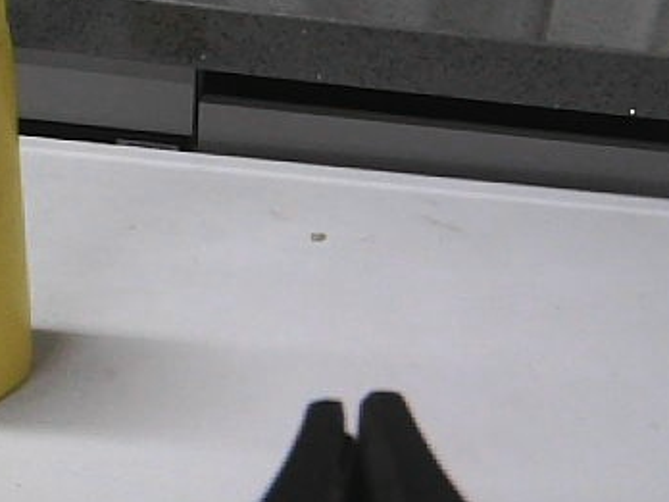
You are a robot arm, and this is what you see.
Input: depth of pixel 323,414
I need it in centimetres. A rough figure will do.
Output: 11 cm
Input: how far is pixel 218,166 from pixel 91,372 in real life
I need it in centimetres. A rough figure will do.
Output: 21 cm
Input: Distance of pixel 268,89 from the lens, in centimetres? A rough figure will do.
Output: 60 cm
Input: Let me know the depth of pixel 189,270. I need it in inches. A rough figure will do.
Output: 19 in
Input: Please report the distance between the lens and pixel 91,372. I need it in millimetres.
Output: 397 mm
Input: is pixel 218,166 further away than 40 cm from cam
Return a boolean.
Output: true
